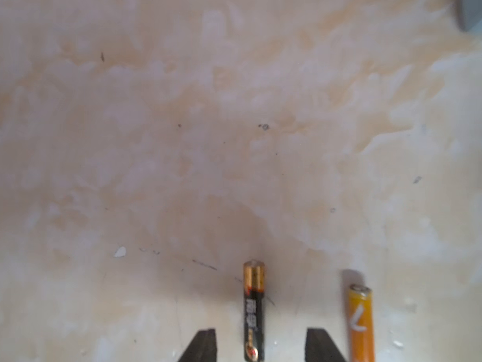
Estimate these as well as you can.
**Question:** Advance the TCP 40 mm along its approach direction: would it remain short of the orange battery near (361, 293)? Return a boolean.
**Answer:** false

**Question:** I'm aiming for the orange battery near (361, 293): left or right from here?
**Answer:** Relative to the end effector, the orange battery near (361, 293) falls on the right.

**Question:** my fingertips and the slim black-and-gold battery near (253, 277), less than 10 mm apart? Return a boolean.
**Answer:** false

